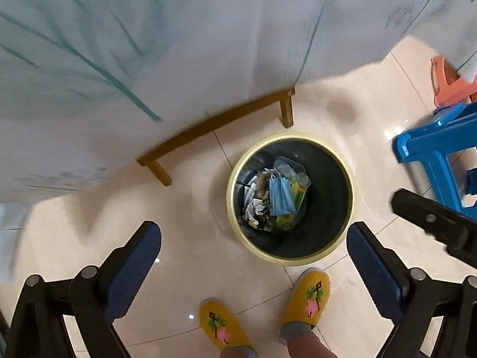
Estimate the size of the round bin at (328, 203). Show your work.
True span ≈ 23.4 cm
Edge pixels: (286, 133), (293, 265)
Span in pixels = sqrt((293 - 286)^2 + (265 - 133)^2) = 132 px
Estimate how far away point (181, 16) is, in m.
0.07
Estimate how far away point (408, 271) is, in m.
0.07
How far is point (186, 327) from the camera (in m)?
0.55
